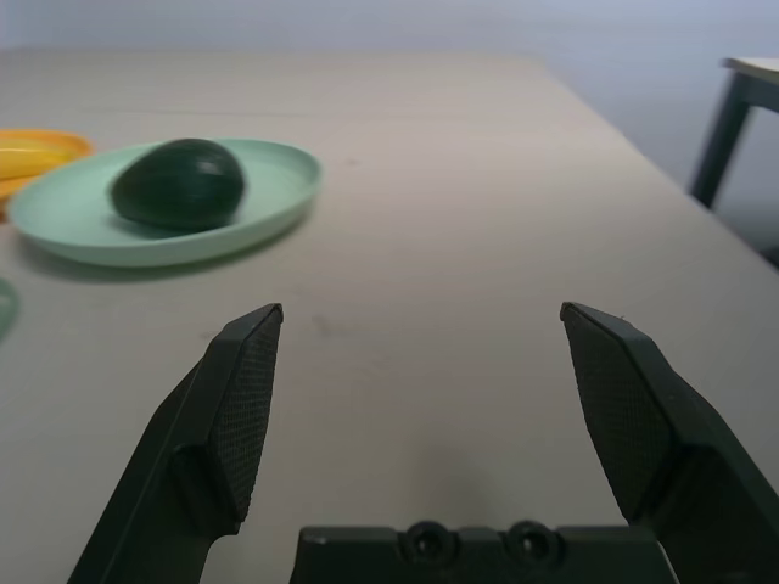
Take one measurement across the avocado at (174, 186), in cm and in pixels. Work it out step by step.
Physical size ≈ 7.1 cm
Endpoints: (112, 186), (245, 186)
Size in the image = 245 - 112 = 133 px
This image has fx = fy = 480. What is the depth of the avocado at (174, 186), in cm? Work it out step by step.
Depth = focal length × physical size / size in the image = 480 × 7.1 / 133 = 25.6 cm
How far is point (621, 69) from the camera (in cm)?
80.0
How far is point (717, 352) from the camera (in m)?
0.203
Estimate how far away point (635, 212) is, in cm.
31.5
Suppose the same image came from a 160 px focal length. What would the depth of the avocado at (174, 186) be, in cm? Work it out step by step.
Depth = focal length × physical size / size in the image = 160 × 7.1 / 133 = 8.5 cm
